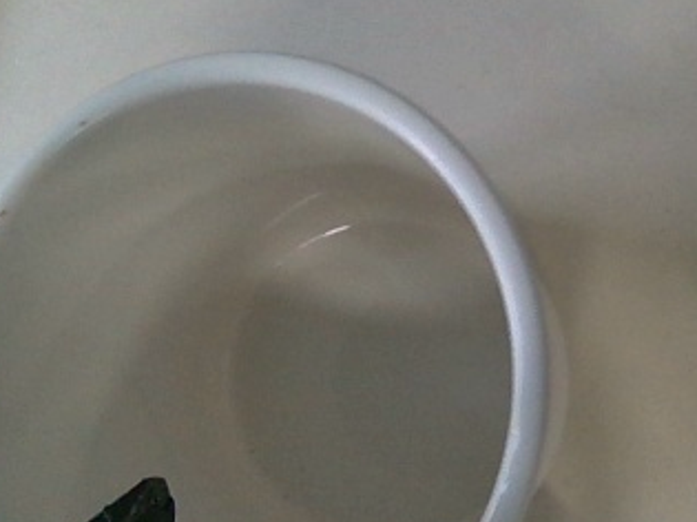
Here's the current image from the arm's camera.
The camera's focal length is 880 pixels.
What is the depth value of the spot at <74, 186>?
0.15 m
What is the depth value of the spot at <459, 275>?
0.21 m
Find the distance between the spot at <264, 102> and the camera.
0.14 m
Distance of the spot at <629, 122> from the lens?
0.20 m
Need depth of the spot at <164, 94> from the camera.
0.14 m
Does the spot at <576, 91> appear deeper in the image than the spot at <220, 74>? (Y/N)
Y
